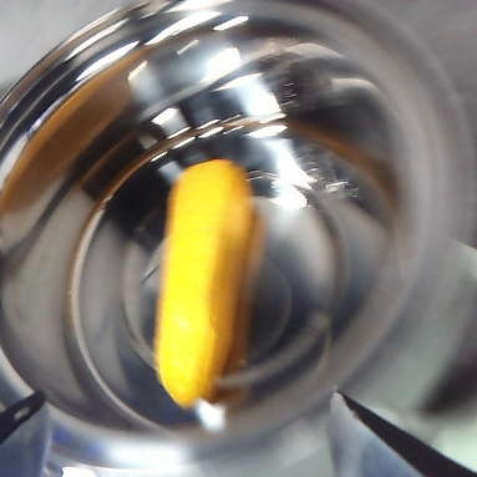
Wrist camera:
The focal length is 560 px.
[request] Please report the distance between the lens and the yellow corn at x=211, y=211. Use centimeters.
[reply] 28.7 cm
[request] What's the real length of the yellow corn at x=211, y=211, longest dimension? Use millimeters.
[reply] 131 mm
